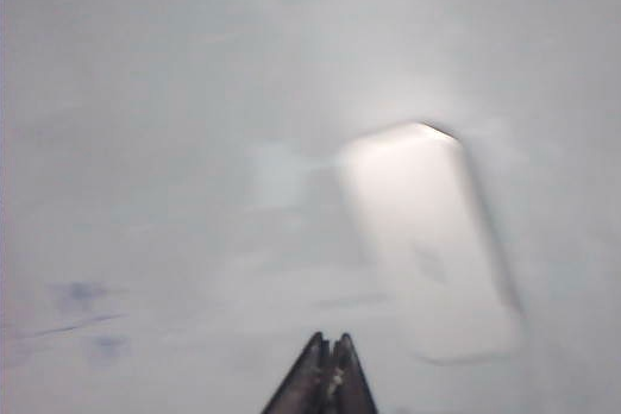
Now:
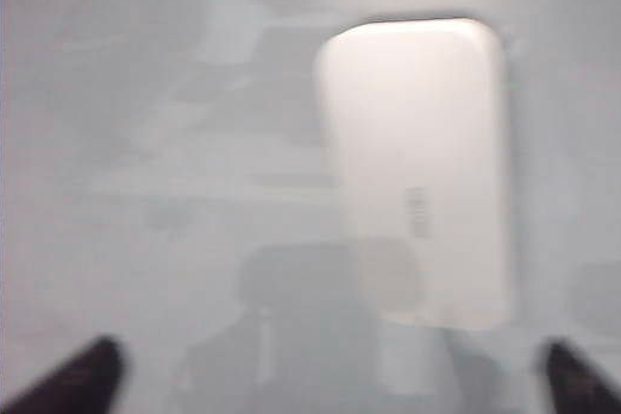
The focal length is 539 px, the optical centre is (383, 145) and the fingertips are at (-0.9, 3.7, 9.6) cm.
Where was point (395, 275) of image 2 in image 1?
[429, 318]
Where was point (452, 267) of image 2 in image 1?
[466, 301]
